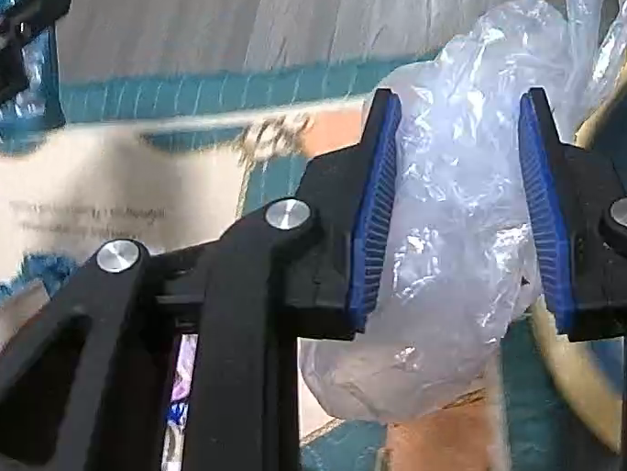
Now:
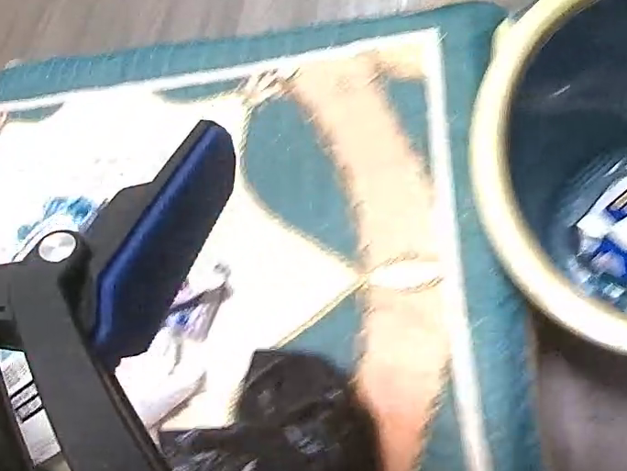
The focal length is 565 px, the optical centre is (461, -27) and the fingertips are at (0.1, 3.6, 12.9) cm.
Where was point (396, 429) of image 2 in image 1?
out of view
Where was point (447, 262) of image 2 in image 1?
[487, 373]
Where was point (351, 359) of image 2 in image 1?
out of view
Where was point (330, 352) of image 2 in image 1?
[346, 467]
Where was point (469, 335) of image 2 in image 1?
[510, 462]
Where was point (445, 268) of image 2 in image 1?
[484, 381]
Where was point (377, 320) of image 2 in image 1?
[401, 437]
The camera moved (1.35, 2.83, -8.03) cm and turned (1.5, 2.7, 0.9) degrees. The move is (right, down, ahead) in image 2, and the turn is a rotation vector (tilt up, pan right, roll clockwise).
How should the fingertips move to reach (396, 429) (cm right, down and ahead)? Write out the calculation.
Match in image 1: out of view, so can't triangulate
Depth ≈ 22.5 cm
Right of the camera ≈ -3.5 cm
Down from the camera ≈ 24.1 cm
Offset = (right, down, depth) − fingertips = (-3.5, 24.1, 22.5) − (0.1, 3.6, 12.9) = (-3.6, 20.5, 9.6) cm
Between the fingers? no
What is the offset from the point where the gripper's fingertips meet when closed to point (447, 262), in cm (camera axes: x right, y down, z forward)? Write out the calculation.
Match in image 1: (487, 373)
Lens distortion: too large to triangulate
Depth ≈ 28.8 cm
Right of the camera ≈ -0.8 cm
Down from the camera ≈ 16.2 cm
Offset = (right, down, depth) − fingertips = (-0.8, 16.2, 28.8) − (0.1, 3.6, 12.9) = (-0.9, 12.6, 15.9) cm
Between the fingers? no
